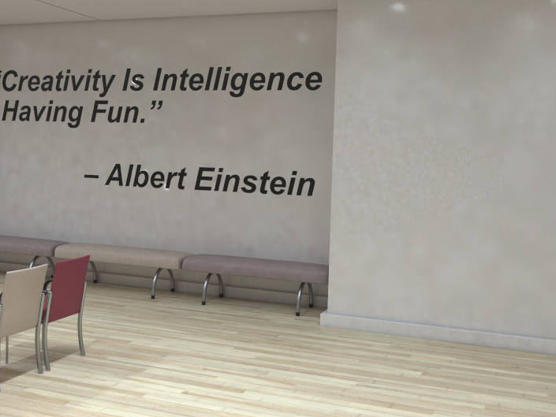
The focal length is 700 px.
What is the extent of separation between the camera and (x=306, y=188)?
329 inches

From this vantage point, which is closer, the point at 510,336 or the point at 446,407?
the point at 446,407

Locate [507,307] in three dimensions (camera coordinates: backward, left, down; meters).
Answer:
(-6.84, -2.22, 0.95)

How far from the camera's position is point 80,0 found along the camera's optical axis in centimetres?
792

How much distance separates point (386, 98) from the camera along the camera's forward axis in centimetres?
711

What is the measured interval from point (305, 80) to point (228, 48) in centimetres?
110

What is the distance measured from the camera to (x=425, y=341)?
698 cm

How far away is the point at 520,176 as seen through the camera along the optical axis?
671cm

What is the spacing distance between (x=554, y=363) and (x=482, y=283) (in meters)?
0.98

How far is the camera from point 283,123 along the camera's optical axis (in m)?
8.41

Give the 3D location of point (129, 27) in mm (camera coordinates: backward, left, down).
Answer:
(-9070, 1949, -2383)

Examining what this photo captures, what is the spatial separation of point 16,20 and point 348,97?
4942mm

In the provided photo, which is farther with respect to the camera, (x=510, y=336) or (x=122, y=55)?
(x=122, y=55)

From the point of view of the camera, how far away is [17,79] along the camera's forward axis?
9751 millimetres

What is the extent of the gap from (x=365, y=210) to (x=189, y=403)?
301cm

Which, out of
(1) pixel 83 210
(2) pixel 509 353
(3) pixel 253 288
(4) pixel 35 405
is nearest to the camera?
(4) pixel 35 405

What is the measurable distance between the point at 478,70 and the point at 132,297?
478cm

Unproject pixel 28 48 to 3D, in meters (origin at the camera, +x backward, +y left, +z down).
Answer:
(-9.65, 3.49, -2.24)

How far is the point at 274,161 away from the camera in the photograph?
849 cm

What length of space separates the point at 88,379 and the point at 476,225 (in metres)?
3.87

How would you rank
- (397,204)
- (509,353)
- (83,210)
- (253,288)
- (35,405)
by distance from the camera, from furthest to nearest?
(83,210) → (253,288) → (397,204) → (509,353) → (35,405)

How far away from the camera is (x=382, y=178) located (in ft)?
23.6
